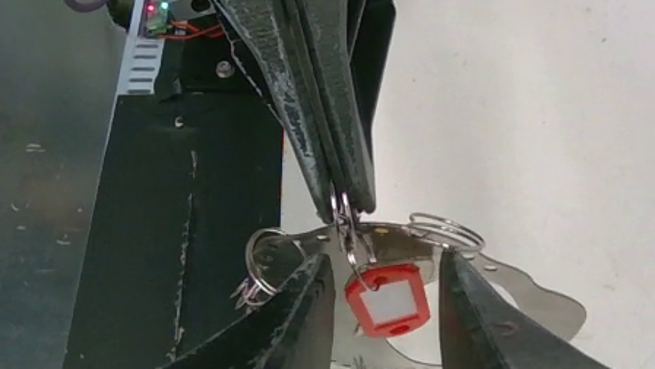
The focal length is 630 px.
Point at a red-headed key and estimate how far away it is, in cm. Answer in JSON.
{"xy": [388, 303], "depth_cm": 17.7}
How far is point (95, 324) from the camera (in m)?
0.407
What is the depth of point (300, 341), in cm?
9.1
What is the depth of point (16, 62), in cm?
49.7
